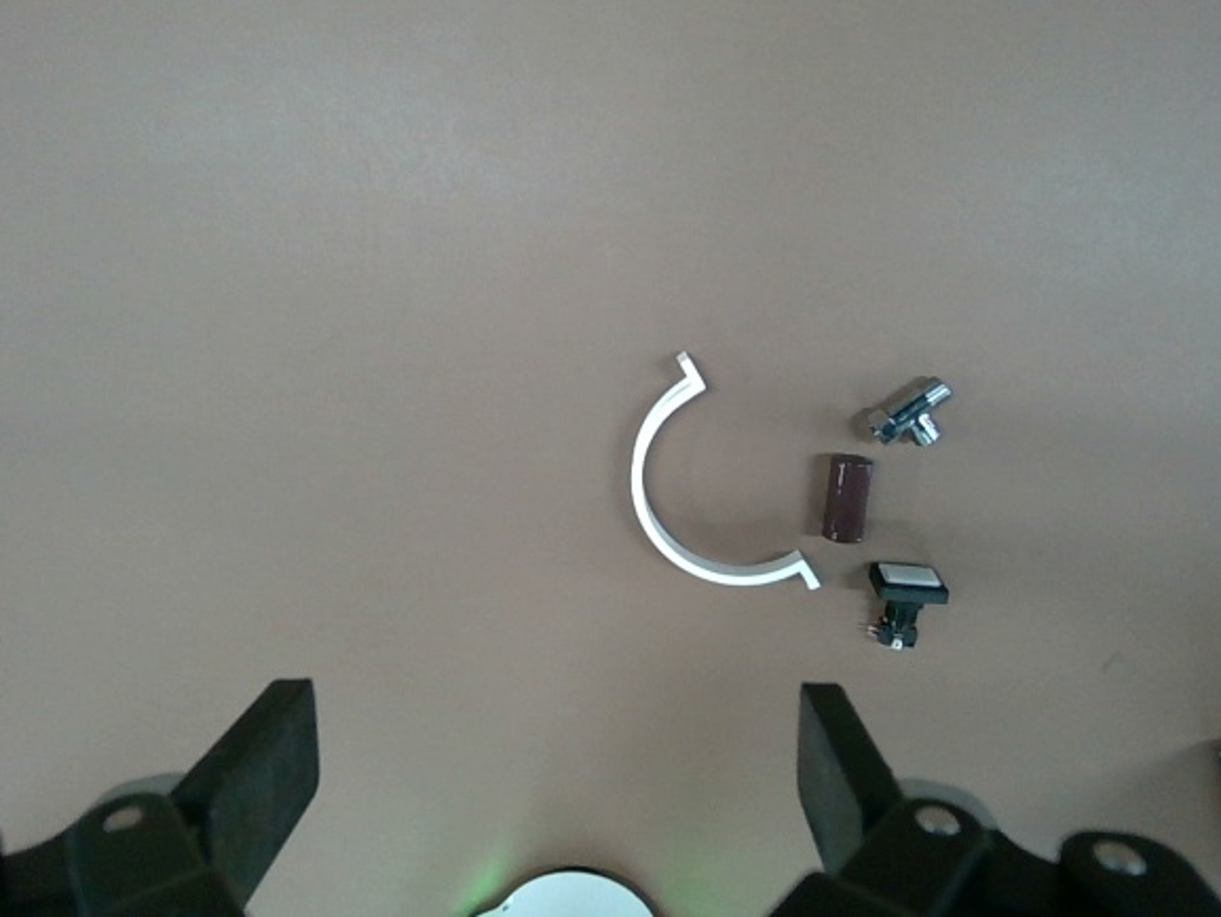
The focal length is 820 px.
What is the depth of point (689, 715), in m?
0.657
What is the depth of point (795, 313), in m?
0.592
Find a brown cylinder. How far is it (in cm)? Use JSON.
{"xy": [848, 472], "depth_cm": 58.7}
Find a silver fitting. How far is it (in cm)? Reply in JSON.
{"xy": [905, 415], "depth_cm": 58.1}
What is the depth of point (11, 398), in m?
0.633
